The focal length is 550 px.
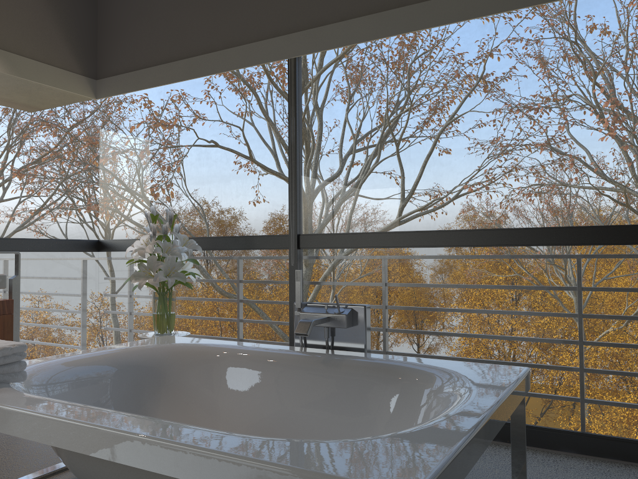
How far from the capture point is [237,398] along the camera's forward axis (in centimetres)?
258

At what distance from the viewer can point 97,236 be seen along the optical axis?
3397cm

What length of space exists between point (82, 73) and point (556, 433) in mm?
3992

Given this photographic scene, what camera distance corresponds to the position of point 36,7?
391 centimetres

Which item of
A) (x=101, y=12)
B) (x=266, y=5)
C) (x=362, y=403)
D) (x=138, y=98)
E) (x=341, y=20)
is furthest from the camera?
(x=138, y=98)

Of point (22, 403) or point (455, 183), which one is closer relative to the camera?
point (22, 403)

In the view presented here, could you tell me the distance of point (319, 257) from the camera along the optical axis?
21.9ft

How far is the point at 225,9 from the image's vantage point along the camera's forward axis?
3.72 meters

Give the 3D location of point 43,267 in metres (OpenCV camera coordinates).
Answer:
(-3.05, 0.38, 6.12)

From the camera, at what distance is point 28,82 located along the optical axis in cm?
905

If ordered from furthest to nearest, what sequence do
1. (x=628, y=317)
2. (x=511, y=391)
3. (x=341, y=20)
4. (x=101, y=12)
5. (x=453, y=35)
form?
(x=628, y=317)
(x=453, y=35)
(x=101, y=12)
(x=341, y=20)
(x=511, y=391)

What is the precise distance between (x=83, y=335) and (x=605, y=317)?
7295 millimetres

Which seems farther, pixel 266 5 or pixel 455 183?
pixel 455 183

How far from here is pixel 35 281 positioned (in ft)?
19.9

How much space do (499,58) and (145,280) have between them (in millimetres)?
14511

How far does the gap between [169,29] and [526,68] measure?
2879mm

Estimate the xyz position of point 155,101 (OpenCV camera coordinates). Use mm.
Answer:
(-1975, -1592, 6671)

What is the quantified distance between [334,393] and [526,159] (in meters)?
2.90

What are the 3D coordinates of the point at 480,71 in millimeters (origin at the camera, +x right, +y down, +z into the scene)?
(1386, -1392, 4738)

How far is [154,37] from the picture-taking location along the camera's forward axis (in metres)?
4.05

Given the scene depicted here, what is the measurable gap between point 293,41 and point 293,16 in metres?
0.17

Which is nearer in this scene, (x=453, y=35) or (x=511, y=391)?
(x=511, y=391)

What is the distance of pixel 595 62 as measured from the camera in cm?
1445
